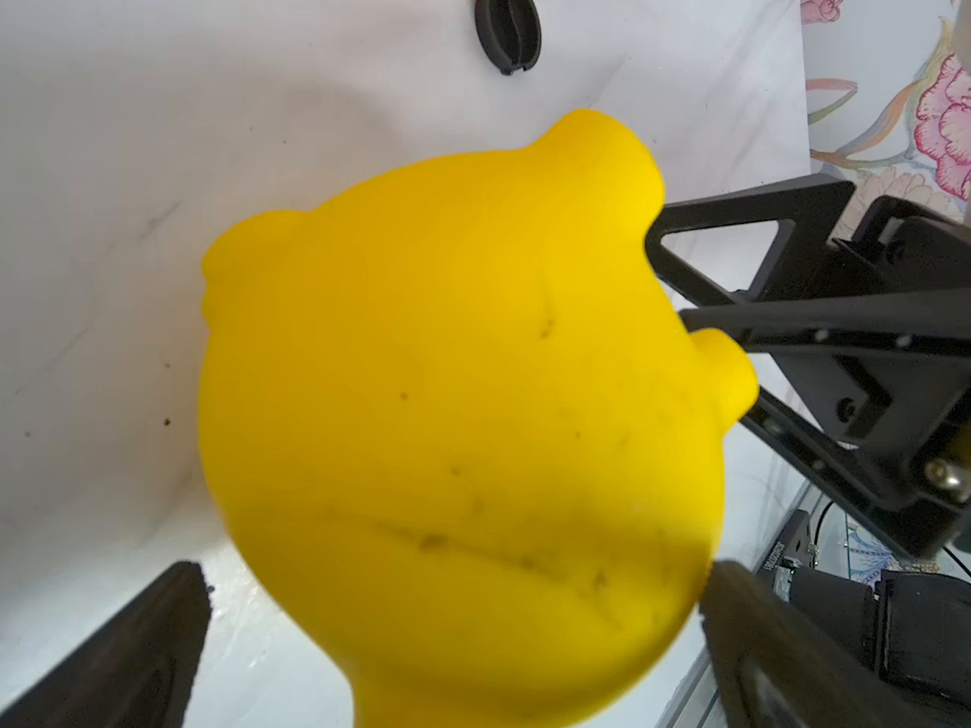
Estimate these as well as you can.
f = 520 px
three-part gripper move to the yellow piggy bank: Right 0.001 m, up 0.038 m and forward 0.002 m
